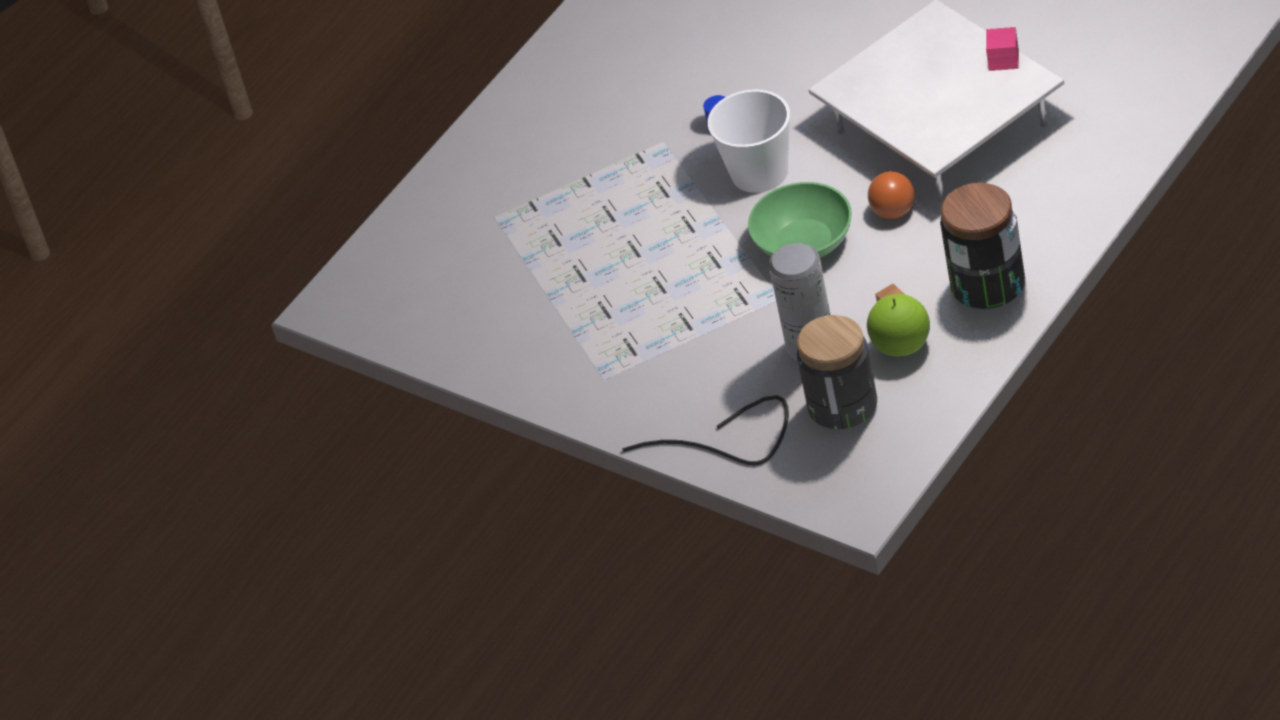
Give the 3D distance separating the cup at 752,138 and the jar at 836,372. In metres, please.
0.45 m
Give me the depth of the jar at 836,372. In metres, please.
4.04 m
how far between pixel 679,628 and pixel 827,392
In metres, please.
1.10 m
Pixel 794,233 is how far from the camera? In metres, please.
4.31 m
Who's closer to the camera, pixel 679,628 or the cup at 752,138?
the cup at 752,138
Is pixel 889,293 more remote from the camera than pixel 560,462?
no
